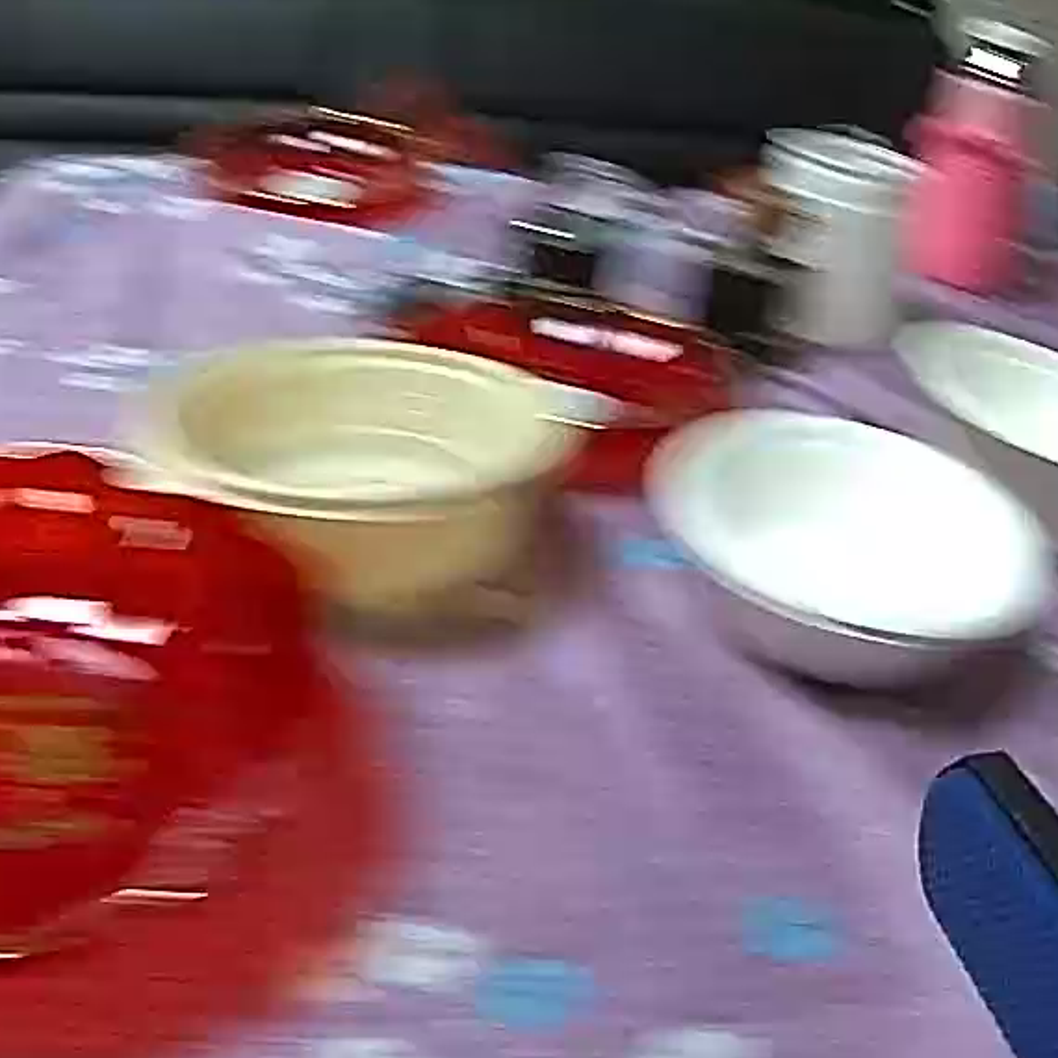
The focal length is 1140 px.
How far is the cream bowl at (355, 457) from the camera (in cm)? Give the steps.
Physical size: about 14.4 cm
Opposite edges: (151, 390), (537, 534)
Size in the image = sqrt((537 - 151)^2 + (534 - 390)^2) = 412 px
Distance from the camera = focal length * physical size / size in the image = 1140 * 14.4 / 412 = 39.8 cm
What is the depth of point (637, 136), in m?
1.614
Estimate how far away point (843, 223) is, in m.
0.578
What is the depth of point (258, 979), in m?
0.239
